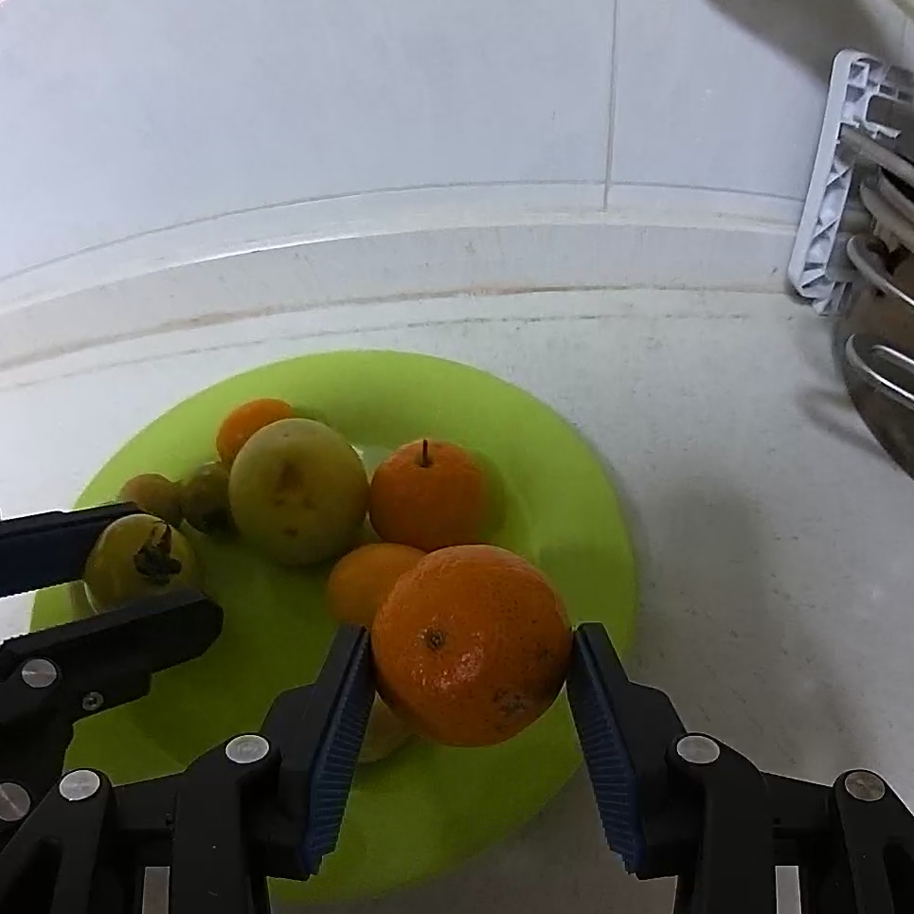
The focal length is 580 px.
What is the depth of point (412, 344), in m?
0.296
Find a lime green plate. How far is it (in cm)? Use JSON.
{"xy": [427, 806], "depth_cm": 13.7}
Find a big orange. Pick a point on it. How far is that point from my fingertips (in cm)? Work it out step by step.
Where the fingertips would meet: at (475, 640), depth ≈ 12.9 cm
Big orange: at (470, 635), depth ≈ 10.2 cm
Ahead = object depth - fingertip depth = 10.2 - 12.9 = -2.7 cm
Right of the fingertips ≈ -0.1 cm
Down from the fingertips ≈ -0.9 cm
Distance = √(ahead² + right² + down²) = √((-2.7)² + (-0.1)² + (-0.9)²) = 2.8 cm
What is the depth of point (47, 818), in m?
0.053
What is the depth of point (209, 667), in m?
0.176
